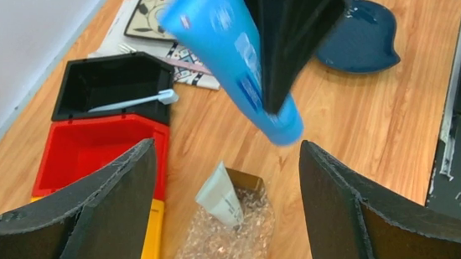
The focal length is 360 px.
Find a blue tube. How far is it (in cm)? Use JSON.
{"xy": [207, 18], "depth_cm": 16.0}
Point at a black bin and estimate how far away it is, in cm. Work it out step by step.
Pixel: (123, 77)
Opposite edges: (61, 85), (165, 89)
Size in the image = √((165 − 61)² + (89 − 85)²) = 104 px
Physical size ≈ 17.7 cm
Distance from the camera = focal length × physical size ÷ size in the image = 360 × 17.7 ÷ 104 = 61.3 cm
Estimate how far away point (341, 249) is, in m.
0.094
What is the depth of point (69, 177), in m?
0.586
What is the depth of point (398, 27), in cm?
64.6
